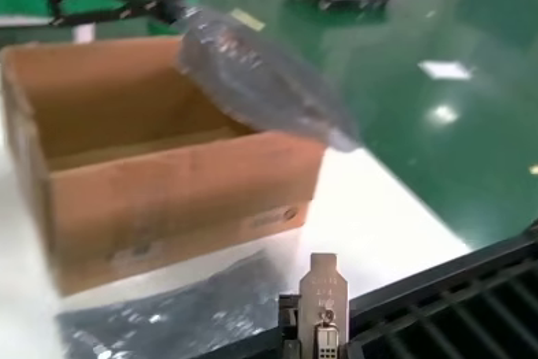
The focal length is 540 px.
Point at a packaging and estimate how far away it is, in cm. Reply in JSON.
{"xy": [143, 180], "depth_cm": 52.1}
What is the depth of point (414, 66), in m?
2.849
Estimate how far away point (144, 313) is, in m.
0.546
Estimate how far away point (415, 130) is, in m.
2.318
